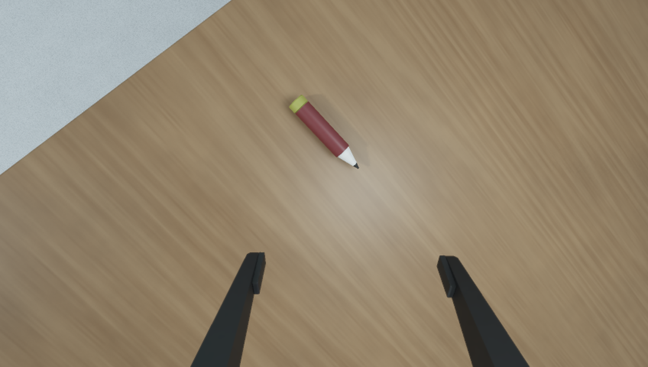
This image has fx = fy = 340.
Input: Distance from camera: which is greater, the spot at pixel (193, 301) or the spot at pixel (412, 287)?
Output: The spot at pixel (412, 287).
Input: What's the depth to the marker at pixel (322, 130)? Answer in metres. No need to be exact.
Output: Around 0.32 m.
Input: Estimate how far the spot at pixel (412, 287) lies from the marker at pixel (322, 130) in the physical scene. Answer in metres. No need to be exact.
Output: Around 0.19 m.
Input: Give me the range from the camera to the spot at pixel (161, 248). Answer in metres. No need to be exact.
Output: Around 0.31 m.
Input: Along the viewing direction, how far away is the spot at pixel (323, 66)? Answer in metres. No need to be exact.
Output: Around 0.34 m.
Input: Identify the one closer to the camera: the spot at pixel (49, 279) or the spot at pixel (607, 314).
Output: The spot at pixel (49, 279).
